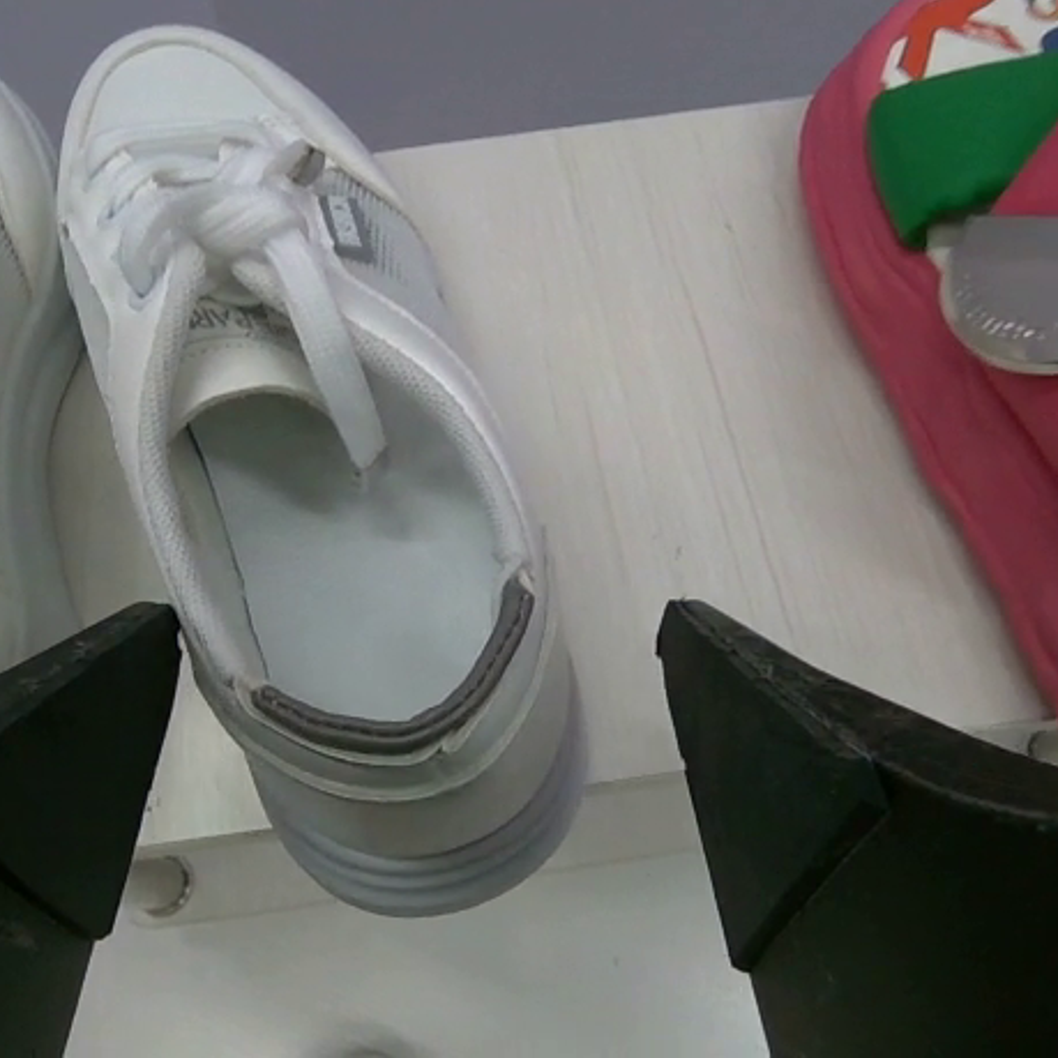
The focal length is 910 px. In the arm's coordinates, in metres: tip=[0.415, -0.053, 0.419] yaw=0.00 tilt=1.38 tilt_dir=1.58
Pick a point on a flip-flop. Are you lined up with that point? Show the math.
Flip-flop: at (1024, 298)
Spot straight below the gripper: (426, 657)
Gap right in the picture ≈ 0.118 m
Gap up in the picture ≈ 0.065 m
Picture right, in the arm's axes = (cos(yaw), sin(yaw)) = (cos(0.00), sin(0.00)) = (1.000, 0.000)
Picture up, in the arm's axes = (-sin(yaw), cos(yaw)) = (0.000, 1.000)
Move = gap right · picture right + gap up · picture up = 0.118 · (1.000, 0.000) + 0.065 · (0.000, 1.000) = (0.118, 0.065) m
Target = tip + move = (0.415, -0.053) + (0.118, 0.065) = (0.533, 0.012) m
Distance to move = √(0.118² + 0.065²) = 0.135 m
Lined up (within 0.02 m)? 0.135 ≥ 0.02, so no
